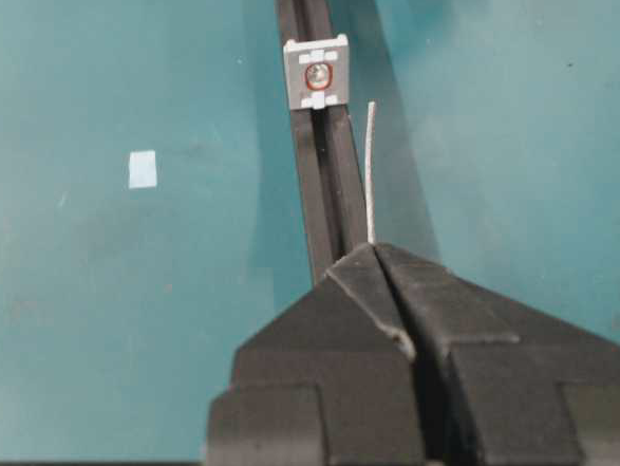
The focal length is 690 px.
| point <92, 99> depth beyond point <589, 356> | 20.8 cm. |
